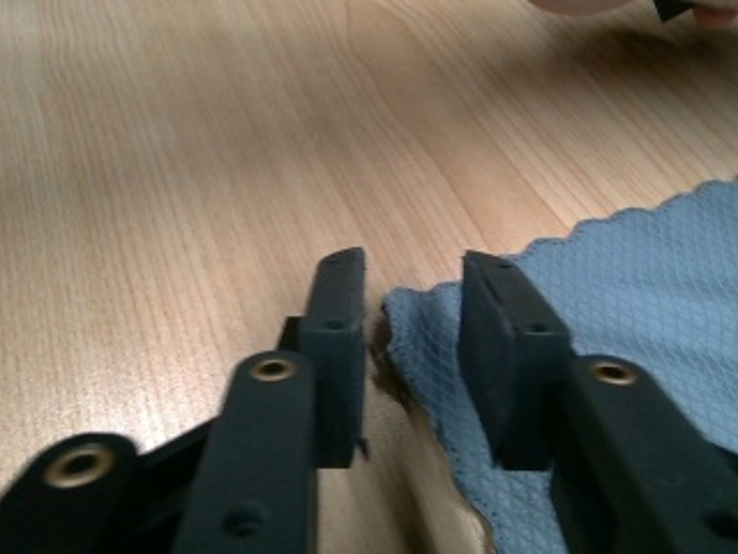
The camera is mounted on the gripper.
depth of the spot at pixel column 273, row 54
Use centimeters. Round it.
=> 16 centimetres
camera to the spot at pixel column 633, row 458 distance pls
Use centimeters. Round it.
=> 5 centimetres
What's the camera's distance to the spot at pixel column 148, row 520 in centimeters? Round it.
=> 6 centimetres
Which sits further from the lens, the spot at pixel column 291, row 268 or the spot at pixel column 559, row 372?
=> the spot at pixel column 291, row 268
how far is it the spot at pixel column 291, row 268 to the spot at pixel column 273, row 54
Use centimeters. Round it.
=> 8 centimetres
